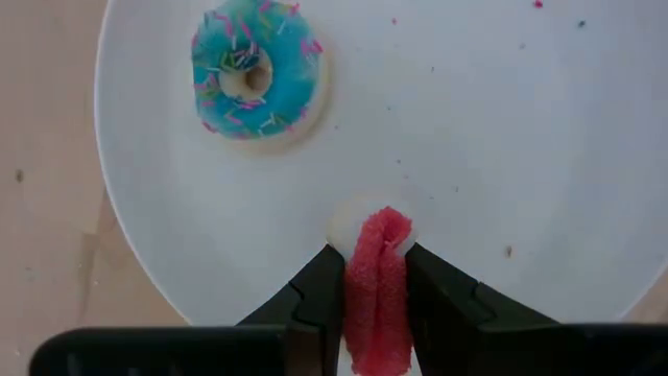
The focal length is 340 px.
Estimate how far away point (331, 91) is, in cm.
12.5
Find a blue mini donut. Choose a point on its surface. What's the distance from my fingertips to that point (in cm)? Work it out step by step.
Where the fingertips would meet: pixel (368, 250), depth ≈ 11.0 cm
Blue mini donut: pixel (254, 40), depth ≈ 10.7 cm
Forward = object depth - fingertip depth = 10.7 - 11.0 = -0.3 cm
Right of the fingertips ≈ -3.6 cm
Down from the fingertips ≈ -6.7 cm
Distance = √(forward² + right² + down²) = √((-0.3)² + (-3.6)² + (-6.7)²) = 7.6 cm
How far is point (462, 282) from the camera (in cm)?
7.5
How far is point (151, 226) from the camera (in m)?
0.125
